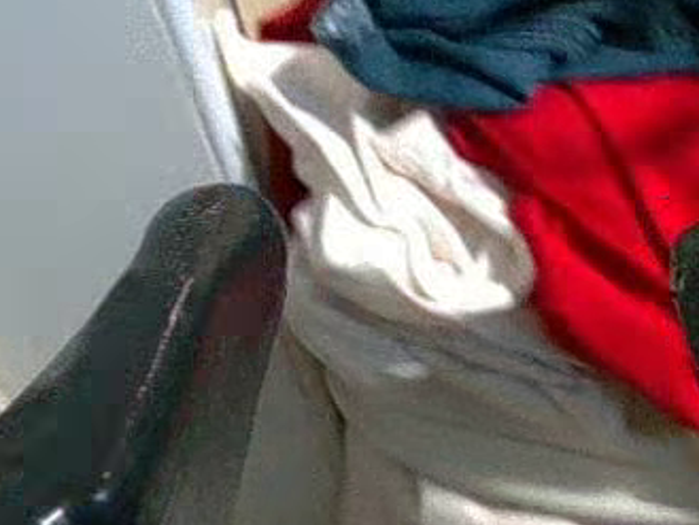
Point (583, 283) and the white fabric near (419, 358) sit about seven centimetres from each other.
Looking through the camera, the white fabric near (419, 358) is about thirty-two centimetres away.
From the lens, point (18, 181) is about thirty-two centimetres away.
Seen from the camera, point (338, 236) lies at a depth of thirty-one centimetres.
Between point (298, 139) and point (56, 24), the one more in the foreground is point (56, 24).
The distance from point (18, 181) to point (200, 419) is twenty-seven centimetres.
